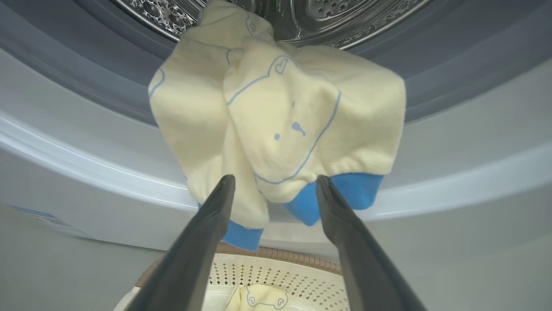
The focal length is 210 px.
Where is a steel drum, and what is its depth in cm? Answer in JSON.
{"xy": [327, 17], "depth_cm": 40.8}
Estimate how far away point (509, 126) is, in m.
0.11
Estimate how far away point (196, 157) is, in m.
0.14
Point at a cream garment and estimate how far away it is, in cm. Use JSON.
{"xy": [276, 125], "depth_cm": 11.1}
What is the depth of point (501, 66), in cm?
8.7
